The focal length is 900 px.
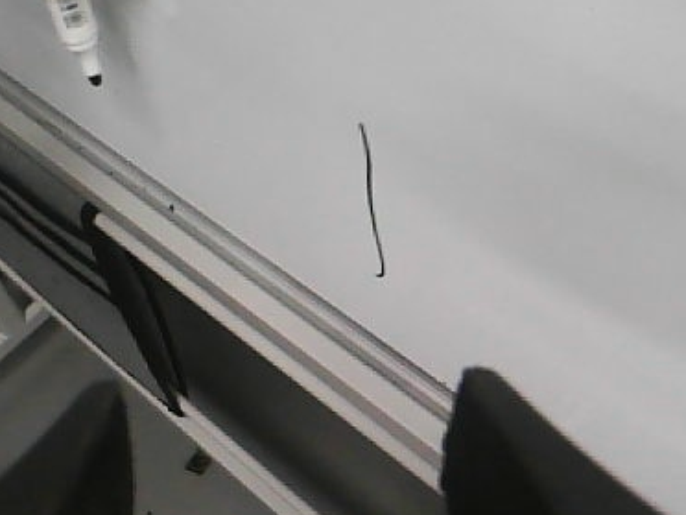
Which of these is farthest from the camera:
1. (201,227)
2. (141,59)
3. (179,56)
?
(201,227)

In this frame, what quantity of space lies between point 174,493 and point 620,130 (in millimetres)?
1136

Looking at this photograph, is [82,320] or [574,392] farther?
[82,320]

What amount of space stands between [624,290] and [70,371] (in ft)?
4.02

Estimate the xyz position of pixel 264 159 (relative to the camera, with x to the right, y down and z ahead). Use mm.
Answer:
(-28, -35, 325)

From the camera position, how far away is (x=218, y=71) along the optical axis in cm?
30.3

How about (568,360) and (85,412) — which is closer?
(85,412)

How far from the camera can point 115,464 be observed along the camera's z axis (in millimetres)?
99

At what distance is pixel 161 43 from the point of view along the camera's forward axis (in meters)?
0.32

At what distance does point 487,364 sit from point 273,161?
0.10 m

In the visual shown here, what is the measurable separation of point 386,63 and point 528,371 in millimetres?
121

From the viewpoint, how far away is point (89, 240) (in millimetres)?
578

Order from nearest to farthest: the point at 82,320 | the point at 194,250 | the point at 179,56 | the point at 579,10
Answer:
the point at 579,10 → the point at 179,56 → the point at 194,250 → the point at 82,320

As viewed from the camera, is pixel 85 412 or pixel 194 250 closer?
pixel 85 412

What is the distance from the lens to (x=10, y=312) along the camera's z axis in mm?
1266

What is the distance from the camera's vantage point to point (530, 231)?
0.811 ft

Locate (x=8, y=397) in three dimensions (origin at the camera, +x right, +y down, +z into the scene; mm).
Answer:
(-495, 207, 1334)

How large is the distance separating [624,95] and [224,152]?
0.18 meters

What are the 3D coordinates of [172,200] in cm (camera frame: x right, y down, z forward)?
(-8.0, -2.7, 42.0)

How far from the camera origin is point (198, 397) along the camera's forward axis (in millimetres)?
763

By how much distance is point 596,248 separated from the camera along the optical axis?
0.23m

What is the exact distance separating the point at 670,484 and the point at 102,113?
27.6 cm

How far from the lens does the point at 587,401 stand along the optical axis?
0.29 m
